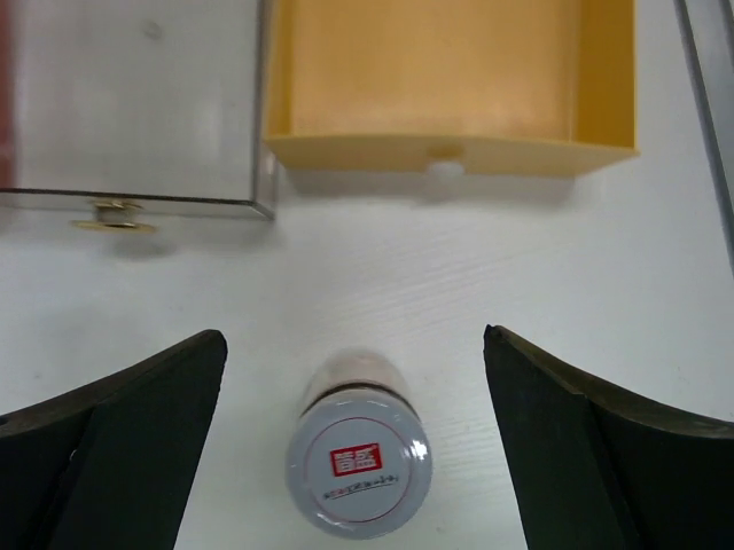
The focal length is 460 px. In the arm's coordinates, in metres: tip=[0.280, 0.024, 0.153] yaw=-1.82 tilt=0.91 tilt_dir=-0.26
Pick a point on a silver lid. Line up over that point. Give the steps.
Silver lid: pixel (360, 464)
Where the gripper would land: (357, 316)
Gap right in the picture ≈ 0.002 m
Gap up in the picture ≈ -0.056 m
Picture right, in the arm's axes = (cos(yaw), sin(yaw)) = (cos(-1.82), sin(-1.82)) = (-0.247, -0.969)
Picture up, in the arm's axes = (-sin(yaw), cos(yaw)) = (0.969, -0.247)
Move = gap right × picture right + gap up × picture up = 0.002 × (-0.247, -0.969) + (-0.056) × (0.969, -0.247) = (-0.055, 0.012) m
New position = tip + move = (0.280, 0.024) + (-0.055, 0.012) = (0.225, 0.036) m
Distance to move = √((-0.055)² + 0.012²) = 0.056 m
Already lined up (within 0.02 m)? 0.056 ≥ 0.02, so no
